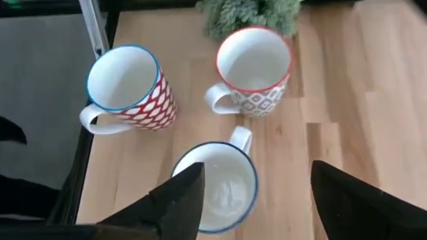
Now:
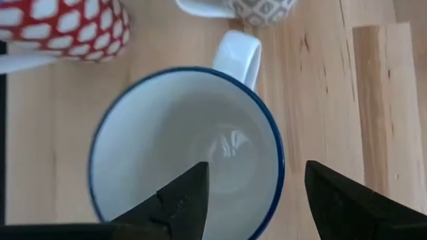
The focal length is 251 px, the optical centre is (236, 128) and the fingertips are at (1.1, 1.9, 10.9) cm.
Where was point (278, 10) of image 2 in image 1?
[263, 112]
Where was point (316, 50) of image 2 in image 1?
[285, 134]
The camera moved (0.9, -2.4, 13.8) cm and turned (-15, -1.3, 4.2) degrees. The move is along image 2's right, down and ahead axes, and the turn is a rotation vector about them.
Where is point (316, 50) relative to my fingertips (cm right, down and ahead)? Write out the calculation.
In image 1: (285, 134)
Lens distortion: small
With the camera's turn undone = (285, 134) rotated by (15, 1.3, -4.2) degrees = (290, 63)
Disparity in x = 290 - 316 = -26 px
Pixels from centre = 290 - 236 = 54 px
Depth = (focal length * move right - pixels from centre * move ahead) / disparity = (251 * 0.9 - 54 * 13.8) / (-26) = (225.9 - 745.2) / (-26) = -519.3 / (-26) = 20.0 cm
Right of the camera = (x - centre x) * depth / focal length = (316 - 236) * 20.0 / 251 = 6.4 cm
Down from the camera = (y - centre y) * depth / focal length = (50 - 128) * 20.0 / 251 = -6.2 cm
Offset = (right, down, depth) - fingertips = (6.4, -6.2, 20.0) - (1.1, 1.9, 10.9) = (5.3, -8.1, 9.1) cm
Between the fingers? no
